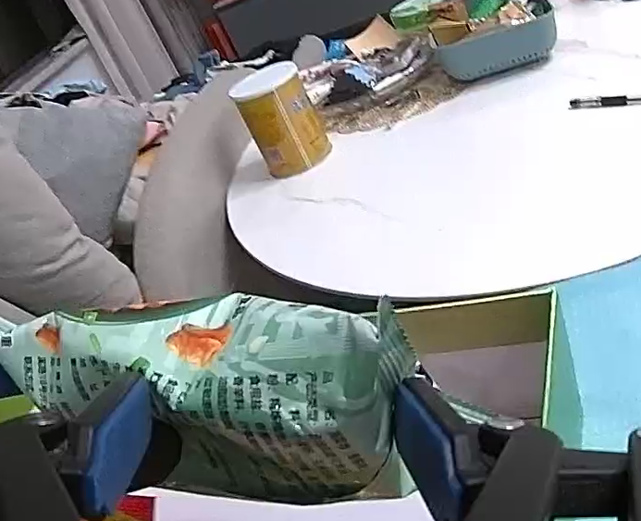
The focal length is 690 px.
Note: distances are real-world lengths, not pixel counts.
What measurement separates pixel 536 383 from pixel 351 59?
759 mm

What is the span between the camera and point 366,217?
66.7 cm

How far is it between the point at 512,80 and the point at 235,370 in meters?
0.72

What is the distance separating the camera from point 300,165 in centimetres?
80.4

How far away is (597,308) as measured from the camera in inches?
12.17

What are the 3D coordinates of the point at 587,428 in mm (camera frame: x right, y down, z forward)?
(108, 69, 258)

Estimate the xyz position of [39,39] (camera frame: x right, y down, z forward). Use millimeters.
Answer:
(-929, -731, 2065)

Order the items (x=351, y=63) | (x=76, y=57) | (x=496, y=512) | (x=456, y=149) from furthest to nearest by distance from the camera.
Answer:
(x=76, y=57) → (x=351, y=63) → (x=456, y=149) → (x=496, y=512)

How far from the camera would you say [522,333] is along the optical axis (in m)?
0.25

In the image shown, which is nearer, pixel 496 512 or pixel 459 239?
pixel 496 512

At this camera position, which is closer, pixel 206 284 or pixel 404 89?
pixel 206 284

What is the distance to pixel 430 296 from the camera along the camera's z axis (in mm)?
523

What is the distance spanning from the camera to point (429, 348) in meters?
0.26

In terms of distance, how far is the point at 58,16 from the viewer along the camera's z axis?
2.09 m

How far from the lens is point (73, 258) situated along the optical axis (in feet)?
1.92

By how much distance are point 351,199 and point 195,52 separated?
1855mm

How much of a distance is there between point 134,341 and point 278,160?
2.190 ft

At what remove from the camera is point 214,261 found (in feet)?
2.56

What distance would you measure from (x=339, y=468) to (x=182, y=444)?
0.115 feet

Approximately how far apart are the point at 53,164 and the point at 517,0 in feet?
1.96

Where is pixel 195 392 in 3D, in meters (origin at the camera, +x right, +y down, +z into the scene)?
(-0.025, 0.027, 0.138)

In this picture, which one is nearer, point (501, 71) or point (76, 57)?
point (501, 71)

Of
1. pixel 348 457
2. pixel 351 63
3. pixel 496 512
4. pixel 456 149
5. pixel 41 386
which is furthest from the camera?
pixel 351 63
